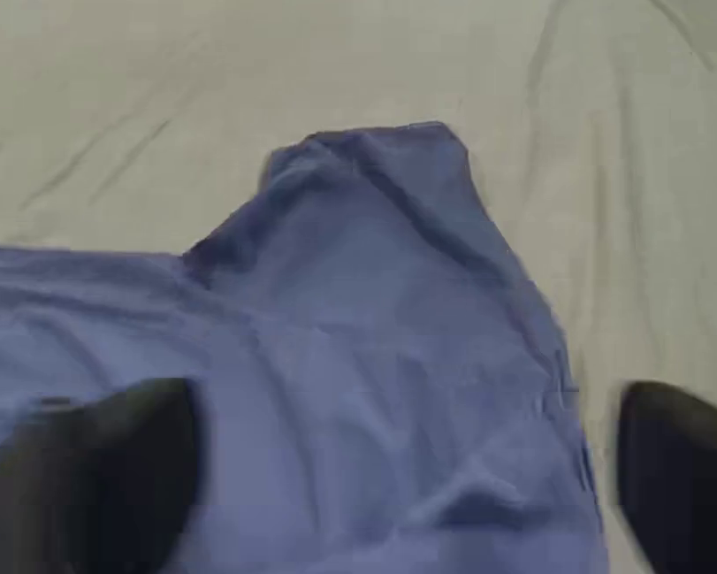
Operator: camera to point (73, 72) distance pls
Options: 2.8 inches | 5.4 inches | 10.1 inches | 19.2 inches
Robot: 19.2 inches
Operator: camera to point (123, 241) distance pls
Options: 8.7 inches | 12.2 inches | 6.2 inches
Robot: 12.2 inches
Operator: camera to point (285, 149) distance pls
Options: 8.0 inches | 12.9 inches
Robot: 12.9 inches
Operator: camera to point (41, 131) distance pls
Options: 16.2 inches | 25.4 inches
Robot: 16.2 inches
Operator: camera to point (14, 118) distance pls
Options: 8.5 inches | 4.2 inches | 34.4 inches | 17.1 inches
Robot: 17.1 inches
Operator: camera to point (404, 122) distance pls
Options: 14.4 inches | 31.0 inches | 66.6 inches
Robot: 14.4 inches
